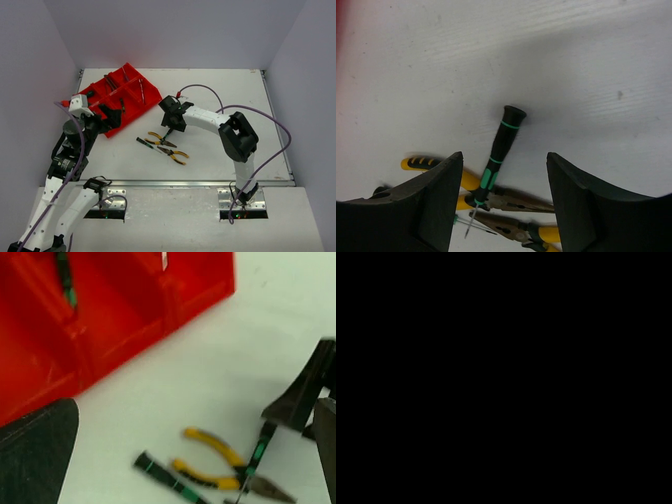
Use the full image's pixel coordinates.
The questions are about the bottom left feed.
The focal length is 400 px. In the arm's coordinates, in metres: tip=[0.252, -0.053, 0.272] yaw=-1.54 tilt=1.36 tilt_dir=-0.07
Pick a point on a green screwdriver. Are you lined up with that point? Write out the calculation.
Green screwdriver: pixel (66, 276)
Where the gripper would land if lowered vertically: (82, 496)
Gap right in the picture ~ -0.054 m
Gap up in the picture ~ 0.244 m
Picture right, in the arm's axes = (cos(yaw), sin(yaw)) = (cos(-1.54), sin(-1.54)) = (0.031, -1.000)
Picture up, in the arm's axes = (-sin(yaw), cos(yaw)) = (1.000, 0.031)
Move = gap right * picture right + gap up * picture up = -0.054 * (0.031, -1.000) + 0.244 * (1.000, 0.031) = (0.242, 0.062) m
New position = tip + move = (0.252, -0.053) + (0.242, 0.062) = (0.494, 0.009) m
Distance to move = sqrt(0.242**2 + 0.062**2) = 0.250 m
Lined up (within 0.02 m)? 0.250 >= 0.02, so no
